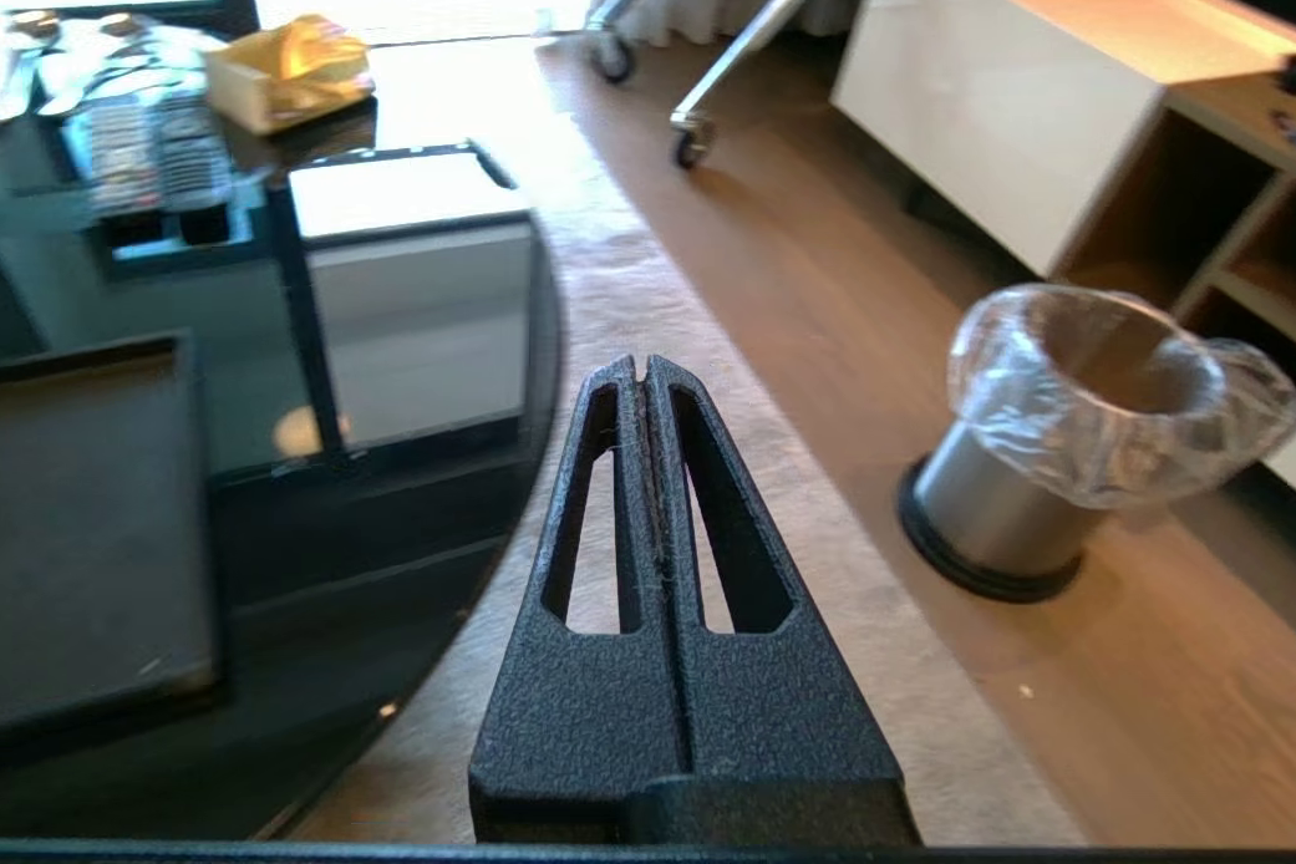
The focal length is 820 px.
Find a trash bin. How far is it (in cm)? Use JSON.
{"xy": [1053, 374], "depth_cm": 78.6}
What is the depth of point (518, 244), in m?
0.643
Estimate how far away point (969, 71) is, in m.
1.346
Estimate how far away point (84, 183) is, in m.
0.663
